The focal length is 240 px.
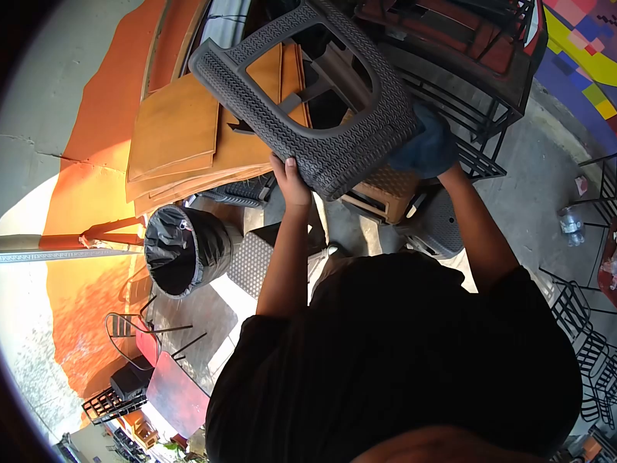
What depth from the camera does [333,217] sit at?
164.6 centimetres

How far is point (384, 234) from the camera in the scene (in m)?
1.65

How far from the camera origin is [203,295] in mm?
1916

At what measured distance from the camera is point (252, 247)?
1126 millimetres

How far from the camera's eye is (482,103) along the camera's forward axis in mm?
1181

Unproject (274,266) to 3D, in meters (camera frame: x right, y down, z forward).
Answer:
(-0.069, 0.069, 0.470)

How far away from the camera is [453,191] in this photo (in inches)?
14.95

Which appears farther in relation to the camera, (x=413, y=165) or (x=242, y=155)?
(x=242, y=155)

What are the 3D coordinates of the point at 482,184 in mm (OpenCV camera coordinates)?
(1210, -335, 1319)

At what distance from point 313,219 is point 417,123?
134.1 centimetres

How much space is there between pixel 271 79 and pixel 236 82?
1.256 feet

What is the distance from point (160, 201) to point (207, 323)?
1.46 meters

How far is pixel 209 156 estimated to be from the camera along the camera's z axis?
2.390ft

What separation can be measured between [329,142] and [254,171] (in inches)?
18.54

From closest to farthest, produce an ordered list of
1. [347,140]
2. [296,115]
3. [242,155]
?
1. [347,140]
2. [296,115]
3. [242,155]

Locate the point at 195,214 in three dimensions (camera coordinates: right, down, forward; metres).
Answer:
(-0.661, -0.097, 1.264)

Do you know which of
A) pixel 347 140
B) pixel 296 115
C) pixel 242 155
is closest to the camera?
pixel 347 140

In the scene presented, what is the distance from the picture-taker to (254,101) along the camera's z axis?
39.8 cm

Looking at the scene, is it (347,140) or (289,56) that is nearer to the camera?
(347,140)

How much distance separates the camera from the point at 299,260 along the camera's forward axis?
48.9cm

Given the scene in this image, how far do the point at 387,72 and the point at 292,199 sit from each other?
1.016ft

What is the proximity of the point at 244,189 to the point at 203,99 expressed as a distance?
70.5cm
